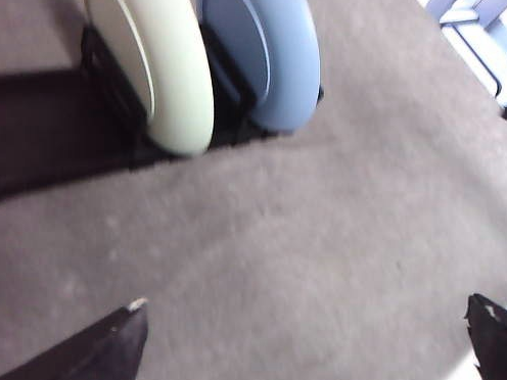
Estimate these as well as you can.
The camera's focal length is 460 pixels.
Question: the 3d offset from hand to the blue plate located at (261, 36) in hand frame
Measure in cm. Roughly is fine. Reply in plain English.
Answer: Estimate: 4 centimeters to the left, 6 centimeters up and 31 centimeters forward.

Question: Gripper-to-green plate located at (152, 50) alignment offset, please. Measure in cm. Roughly is fine. Tell me briefly.
Answer: Move 11 centimeters to the left and 6 centimeters up.

